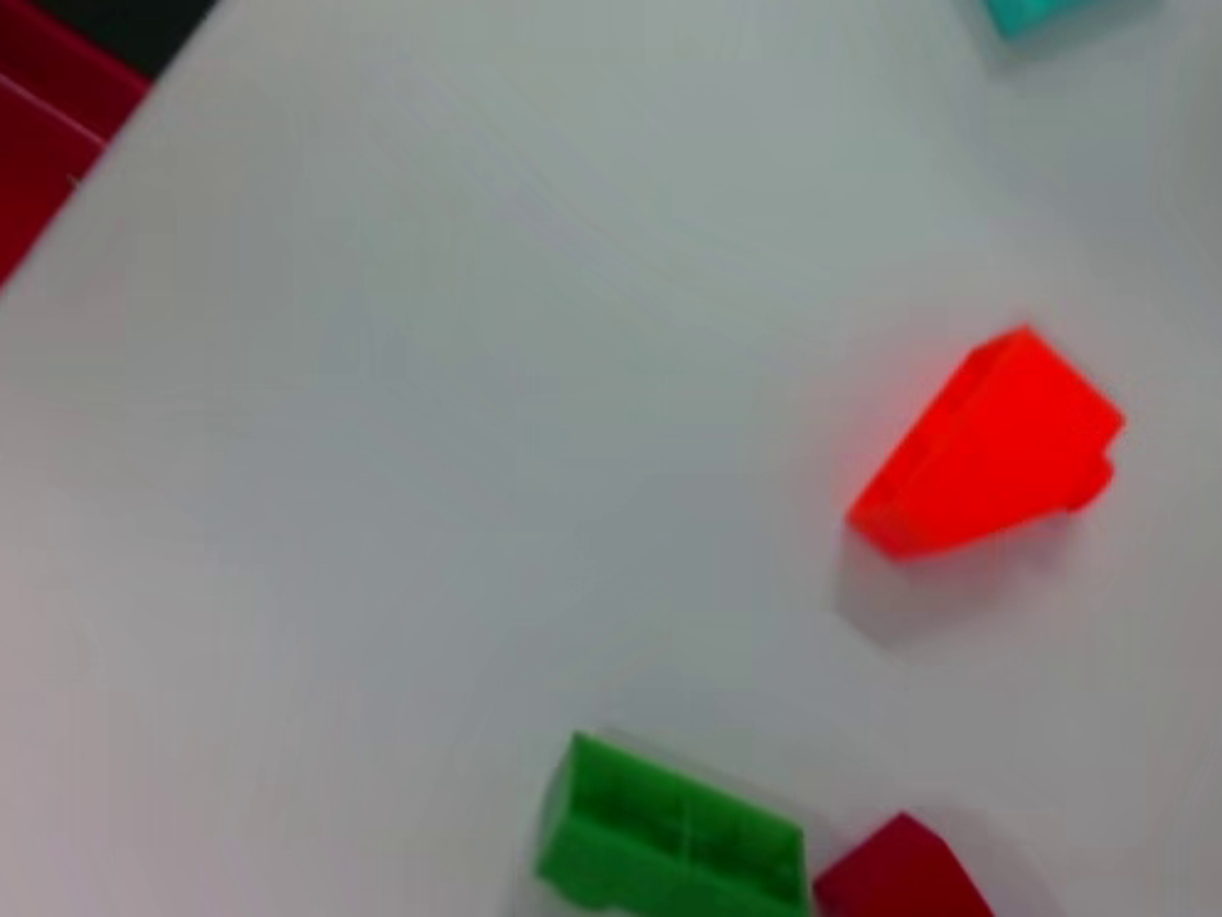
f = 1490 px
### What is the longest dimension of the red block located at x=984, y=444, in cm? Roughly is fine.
about 3 cm

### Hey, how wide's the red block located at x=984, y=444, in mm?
about 22 mm

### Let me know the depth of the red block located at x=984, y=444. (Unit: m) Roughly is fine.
about 0.19 m

